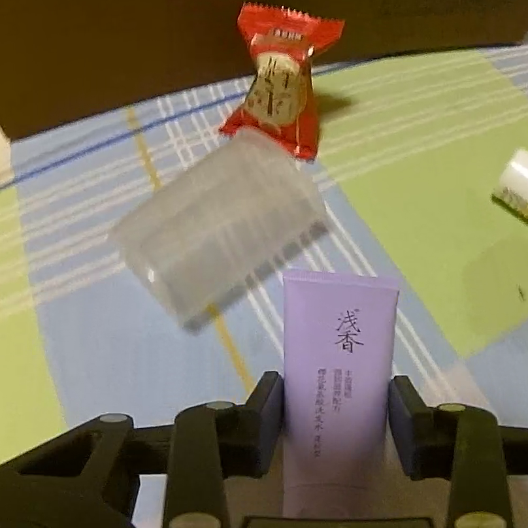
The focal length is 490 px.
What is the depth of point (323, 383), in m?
0.129
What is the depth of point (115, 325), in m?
0.177
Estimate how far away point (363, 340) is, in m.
0.129
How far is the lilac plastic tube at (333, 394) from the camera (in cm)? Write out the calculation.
True size: about 2.8 cm
Endpoints: (284, 394), (387, 394)
Apparent size = 387 - 284 = 103 px
Depth = focal length * true size / apparent size = 490 * 2.8 / 103 = 13.3 cm
